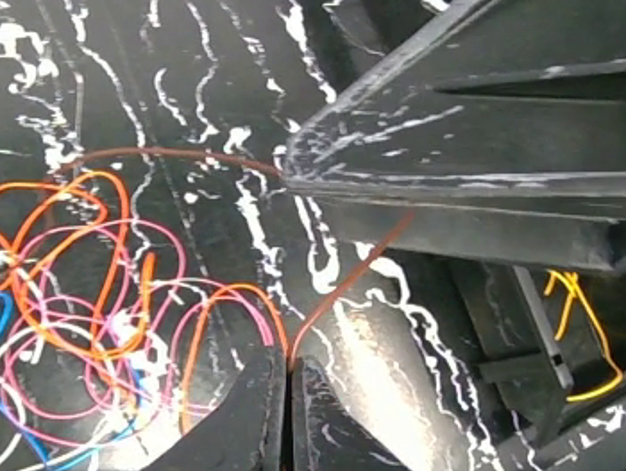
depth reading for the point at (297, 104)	48.7 centimetres
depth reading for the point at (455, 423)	46.3 centimetres
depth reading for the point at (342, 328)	45.2 centimetres
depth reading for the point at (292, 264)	45.2 centimetres
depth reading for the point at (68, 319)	39.3 centimetres
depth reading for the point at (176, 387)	40.4 centimetres
